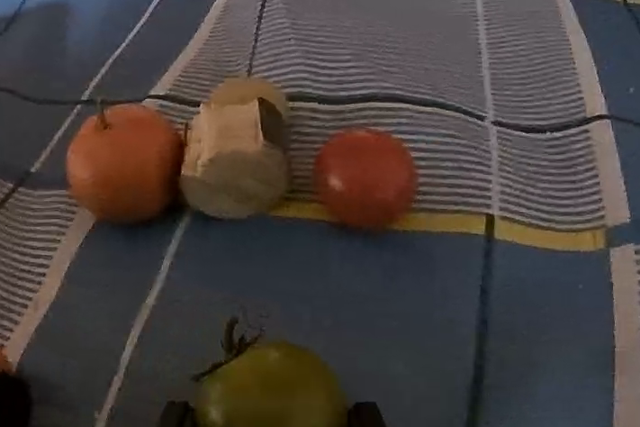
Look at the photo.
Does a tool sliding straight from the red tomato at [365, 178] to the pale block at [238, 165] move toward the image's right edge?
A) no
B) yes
A
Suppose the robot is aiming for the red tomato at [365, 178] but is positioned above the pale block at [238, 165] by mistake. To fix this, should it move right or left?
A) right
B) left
A
